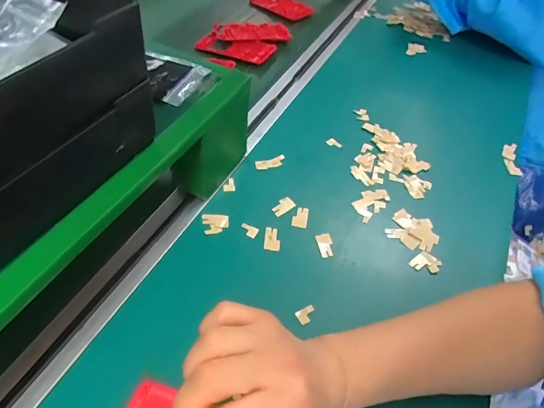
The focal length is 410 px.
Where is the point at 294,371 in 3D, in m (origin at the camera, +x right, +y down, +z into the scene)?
(0.012, 0.091, 0.222)

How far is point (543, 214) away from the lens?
29.81 inches

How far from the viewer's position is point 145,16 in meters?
1.204

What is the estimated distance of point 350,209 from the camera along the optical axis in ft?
1.483

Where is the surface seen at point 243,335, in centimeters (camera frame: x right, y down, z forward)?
(-1.6, 7.4, 22.9)

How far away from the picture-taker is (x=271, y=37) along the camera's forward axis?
67.0 centimetres

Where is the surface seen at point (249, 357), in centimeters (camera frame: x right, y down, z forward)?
(-1.3, 8.4, 22.2)

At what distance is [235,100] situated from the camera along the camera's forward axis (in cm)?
41.8

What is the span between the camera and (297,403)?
0.714 feet

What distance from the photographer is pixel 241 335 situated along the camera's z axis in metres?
0.228

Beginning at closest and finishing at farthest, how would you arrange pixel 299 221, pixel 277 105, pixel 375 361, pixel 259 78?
pixel 375 361, pixel 299 221, pixel 277 105, pixel 259 78

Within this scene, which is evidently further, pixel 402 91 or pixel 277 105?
pixel 402 91

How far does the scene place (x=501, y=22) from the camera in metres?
0.651

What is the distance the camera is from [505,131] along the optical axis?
792 mm

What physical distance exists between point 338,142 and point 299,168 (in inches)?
2.84

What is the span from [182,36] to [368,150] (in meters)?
0.948

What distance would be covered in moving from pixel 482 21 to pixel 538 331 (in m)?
0.555

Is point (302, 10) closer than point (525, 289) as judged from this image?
No

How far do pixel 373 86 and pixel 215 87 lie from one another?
46.4cm

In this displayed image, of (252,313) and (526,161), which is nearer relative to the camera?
(252,313)

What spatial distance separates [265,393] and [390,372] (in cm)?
10.8

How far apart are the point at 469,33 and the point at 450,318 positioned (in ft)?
1.904

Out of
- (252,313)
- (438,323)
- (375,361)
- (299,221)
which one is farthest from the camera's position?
(299,221)
